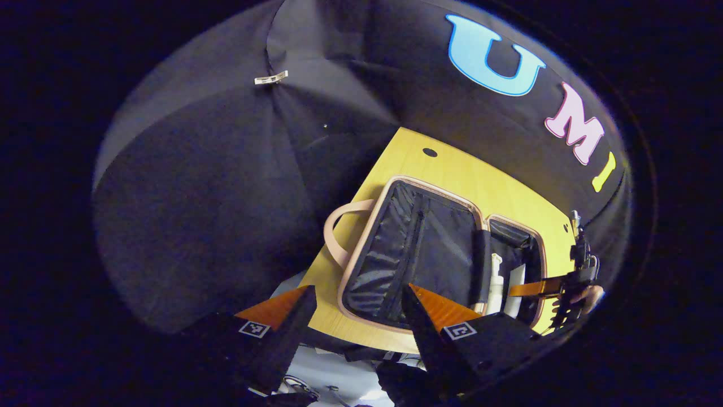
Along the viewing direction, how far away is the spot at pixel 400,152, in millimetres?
About 575mm.
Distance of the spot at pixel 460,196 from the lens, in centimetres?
About 37.5cm.
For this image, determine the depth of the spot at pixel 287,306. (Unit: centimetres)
About 9.7cm.
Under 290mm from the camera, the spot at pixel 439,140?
No.
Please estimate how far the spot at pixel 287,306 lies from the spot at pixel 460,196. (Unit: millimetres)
About 399mm.
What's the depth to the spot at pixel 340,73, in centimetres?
About 42.6cm.
